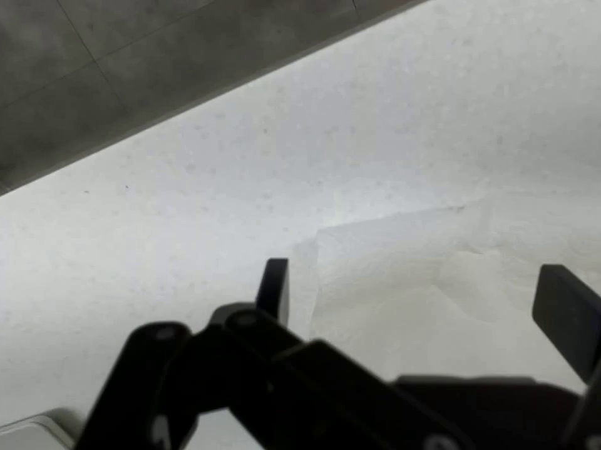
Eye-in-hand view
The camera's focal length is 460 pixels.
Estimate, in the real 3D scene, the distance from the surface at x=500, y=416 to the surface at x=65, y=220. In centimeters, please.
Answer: 26.7 cm.
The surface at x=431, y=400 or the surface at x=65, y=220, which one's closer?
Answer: The surface at x=431, y=400.
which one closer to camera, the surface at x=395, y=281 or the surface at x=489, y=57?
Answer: The surface at x=489, y=57.
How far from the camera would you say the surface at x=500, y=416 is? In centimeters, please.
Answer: 8.4 cm.
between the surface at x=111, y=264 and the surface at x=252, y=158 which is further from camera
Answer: The surface at x=111, y=264.
